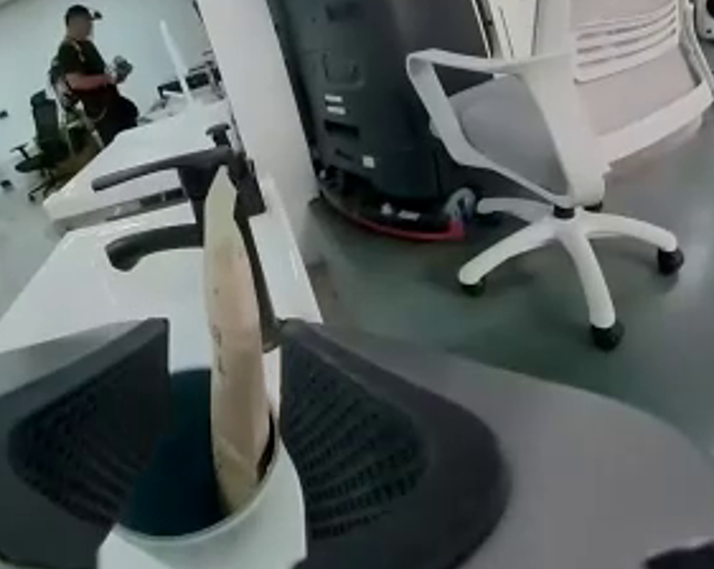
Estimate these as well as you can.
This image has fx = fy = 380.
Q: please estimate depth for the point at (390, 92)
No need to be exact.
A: Around 95 centimeters.
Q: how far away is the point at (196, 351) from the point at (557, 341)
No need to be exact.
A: Around 77 centimeters.
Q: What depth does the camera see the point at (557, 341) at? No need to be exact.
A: Around 89 centimeters.
